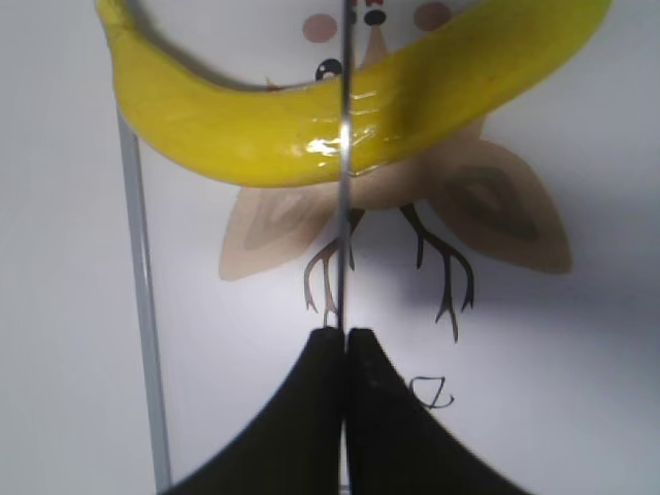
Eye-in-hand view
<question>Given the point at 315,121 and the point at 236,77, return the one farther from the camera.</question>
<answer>The point at 236,77</answer>
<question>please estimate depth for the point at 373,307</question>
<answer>Approximately 0.210 m</answer>
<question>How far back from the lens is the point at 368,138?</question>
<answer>Approximately 0.166 m</answer>
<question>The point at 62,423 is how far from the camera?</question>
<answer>Approximately 0.246 m</answer>
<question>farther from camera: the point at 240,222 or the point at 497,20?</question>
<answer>The point at 240,222</answer>
